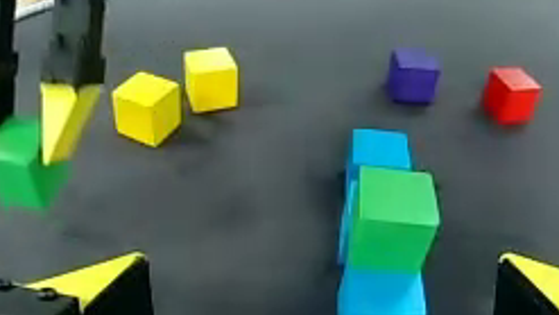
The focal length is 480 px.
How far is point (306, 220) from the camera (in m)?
0.239
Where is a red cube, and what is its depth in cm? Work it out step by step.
Pixel: (510, 94)
Edges: (496, 124), (522, 71)
Size in pixels = sqrt((522 - 496)^2 + (124 - 71)^2) = 59 px
True size: about 4.4 cm
Distance = focal length * true size / size in pixels = 480 * 4.4 / 59 = 35.8 cm
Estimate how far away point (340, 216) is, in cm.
24.4
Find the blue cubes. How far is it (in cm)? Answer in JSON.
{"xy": [381, 307], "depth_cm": 16.6}
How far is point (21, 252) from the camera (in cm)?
18.5
